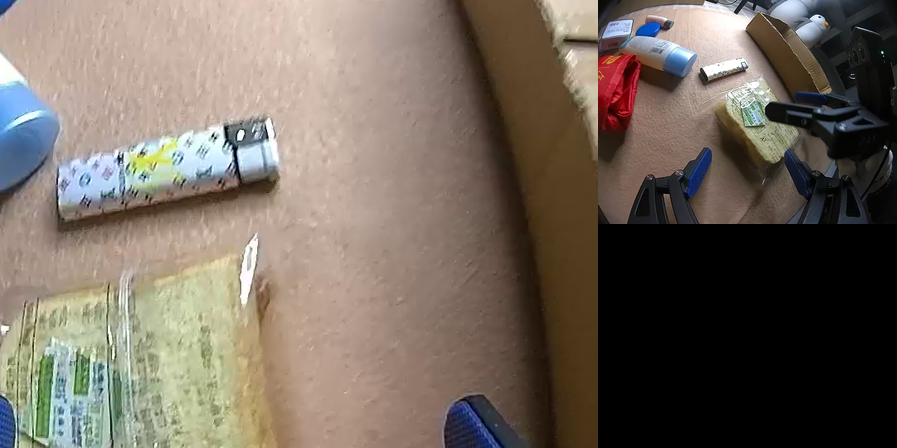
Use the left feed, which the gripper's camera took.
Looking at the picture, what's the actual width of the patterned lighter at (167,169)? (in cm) 2.4 centimetres.
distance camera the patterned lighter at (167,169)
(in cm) 17.4 centimetres.
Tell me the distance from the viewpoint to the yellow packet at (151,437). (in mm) 128 millimetres.
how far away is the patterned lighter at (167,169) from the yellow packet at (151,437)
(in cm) 8.9 centimetres.
